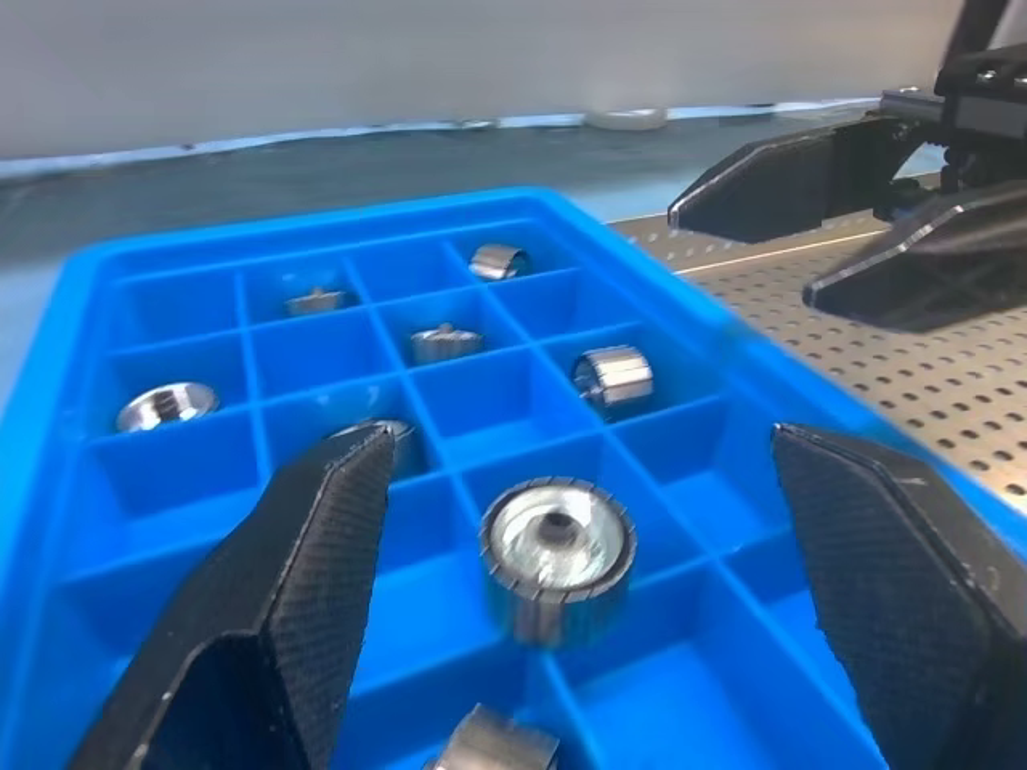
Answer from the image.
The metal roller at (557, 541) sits 6.0 inches from the camera.
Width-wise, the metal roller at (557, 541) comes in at 1.4 inches.
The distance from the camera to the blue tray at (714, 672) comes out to 6.8 inches.
